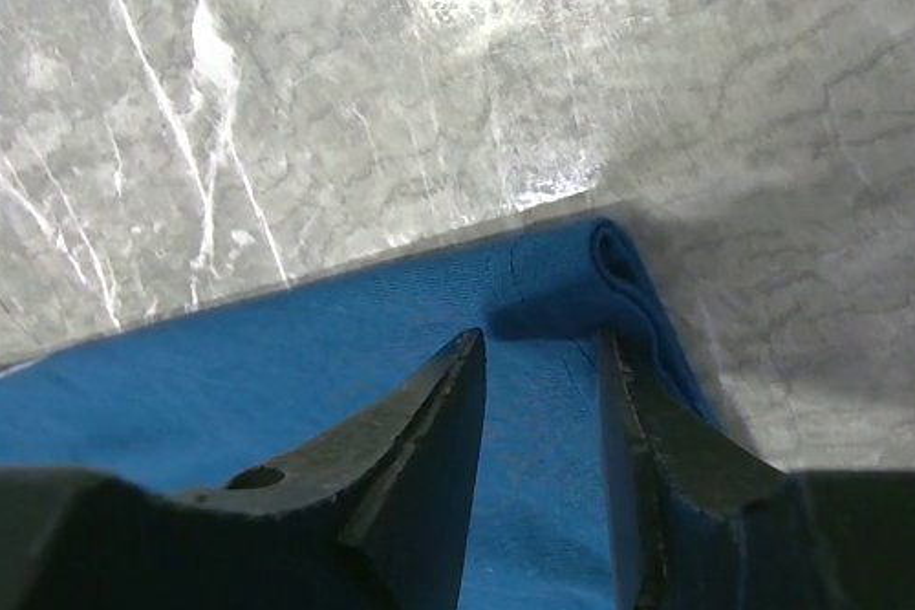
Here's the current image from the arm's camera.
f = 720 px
**Question:** The blue cloth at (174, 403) — how far ahead of the fingertips along the approach axis (m)? No need to be exact. Reply in plain English.
**Answer:** Around 0.05 m to go.

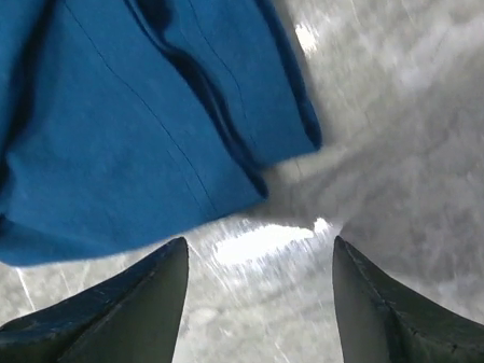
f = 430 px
**Question:** The blue cloth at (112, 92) — how far ahead of the fingertips along the approach axis (m)? No need to be exact. Reply in plain English.
**Answer:** Around 0.05 m to go.

